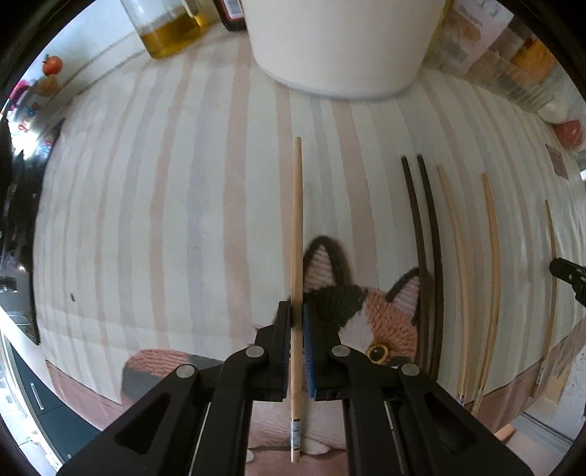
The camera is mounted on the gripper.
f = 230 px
1. For this image, is the light wooden chopstick at 297,256 less than 20cm away from the camera?
[A] No
[B] Yes
[B] Yes
2. From this vantage point, how far off is the cat-face mat at 366,311?
[A] 13.8cm
[B] 20.8cm
[A] 13.8cm
3. How distant is the point at 385,253 from the light wooden chopstick at 297,256?
[A] 3.0cm
[B] 5.8cm
[C] 1.5cm
[B] 5.8cm
4. Give me the depth of the point at 461,226.
[A] 51.0cm
[B] 14.0cm
[C] 26.8cm
[B] 14.0cm
5. camera to the point at 261,164 distance pls
[A] 7.9cm
[B] 14.1cm
[B] 14.1cm
6. From the camera, how far is the point at 308,157?
[A] 14.7cm
[B] 10.0cm
[A] 14.7cm
7. Tell me the distance between the point at 308,157 and the cat-face mat at 366,311.
[A] 11.0cm
[B] 5.5cm
[A] 11.0cm
